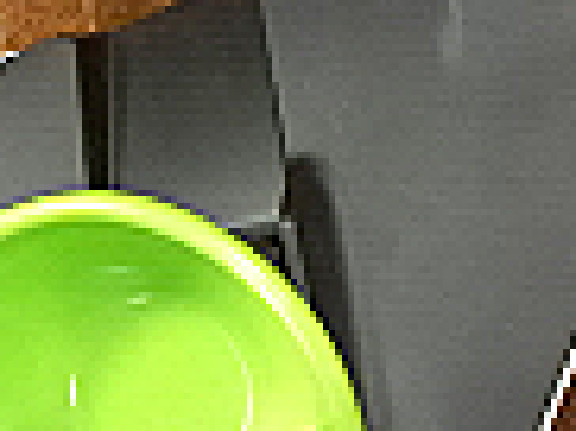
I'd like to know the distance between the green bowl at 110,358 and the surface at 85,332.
About 1.0 centimeters
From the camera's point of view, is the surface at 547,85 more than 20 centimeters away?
Yes
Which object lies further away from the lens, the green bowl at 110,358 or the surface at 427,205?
The surface at 427,205
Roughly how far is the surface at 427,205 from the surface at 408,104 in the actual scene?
About 7.4 centimeters
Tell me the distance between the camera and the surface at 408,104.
About 41.1 centimeters
